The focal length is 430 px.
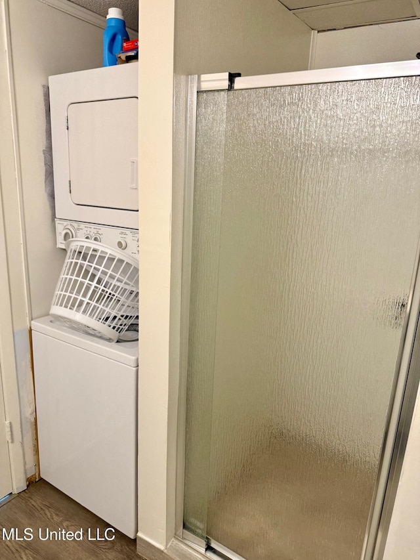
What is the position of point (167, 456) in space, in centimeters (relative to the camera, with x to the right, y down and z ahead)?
(-15, 64, 156)

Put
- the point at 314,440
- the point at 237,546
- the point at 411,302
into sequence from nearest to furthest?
the point at 411,302, the point at 314,440, the point at 237,546

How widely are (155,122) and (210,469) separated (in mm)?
1227

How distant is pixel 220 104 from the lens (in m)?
1.32

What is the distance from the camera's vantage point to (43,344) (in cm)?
184

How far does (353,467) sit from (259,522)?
1.51ft

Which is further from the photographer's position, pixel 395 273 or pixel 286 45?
pixel 286 45

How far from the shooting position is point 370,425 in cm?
123

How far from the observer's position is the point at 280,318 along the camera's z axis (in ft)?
4.39

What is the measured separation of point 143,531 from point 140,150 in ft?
4.77

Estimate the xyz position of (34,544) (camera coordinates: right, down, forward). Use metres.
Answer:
(-0.72, 1.08, 1.76)

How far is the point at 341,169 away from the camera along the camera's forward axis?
3.79 feet

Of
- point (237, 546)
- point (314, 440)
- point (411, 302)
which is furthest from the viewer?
point (237, 546)

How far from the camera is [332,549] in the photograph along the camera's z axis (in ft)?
4.56

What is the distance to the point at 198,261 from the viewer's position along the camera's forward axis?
1463 millimetres

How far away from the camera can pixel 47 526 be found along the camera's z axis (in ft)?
6.05

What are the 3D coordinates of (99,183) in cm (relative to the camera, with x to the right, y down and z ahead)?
(-44, -38, 172)

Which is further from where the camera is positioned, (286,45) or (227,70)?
(286,45)

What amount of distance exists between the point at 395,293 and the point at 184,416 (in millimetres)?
876

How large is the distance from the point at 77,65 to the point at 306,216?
1.35 meters

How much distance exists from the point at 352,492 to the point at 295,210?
864mm

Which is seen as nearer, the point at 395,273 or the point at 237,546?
the point at 395,273

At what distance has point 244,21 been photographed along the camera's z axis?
152 cm
